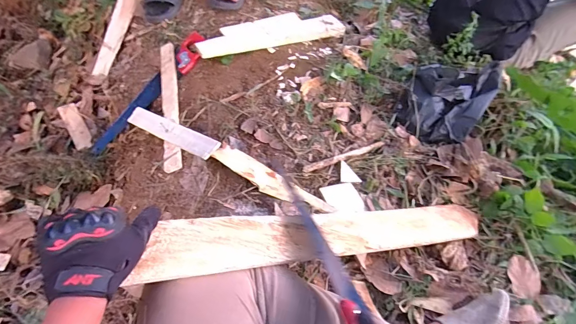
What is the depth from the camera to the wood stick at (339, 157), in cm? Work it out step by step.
Opposite edges: (302, 170), (385, 143)
Actual size across the view: about 22.8 cm
Size in pixels = sqrt((385 - 302)^2 + (170 - 143)^2) = 87 px
Focal length: about 330 px
Distance = focal length * actual size / size in pixels = 330 * 22.8 / 87 = 86.5 cm
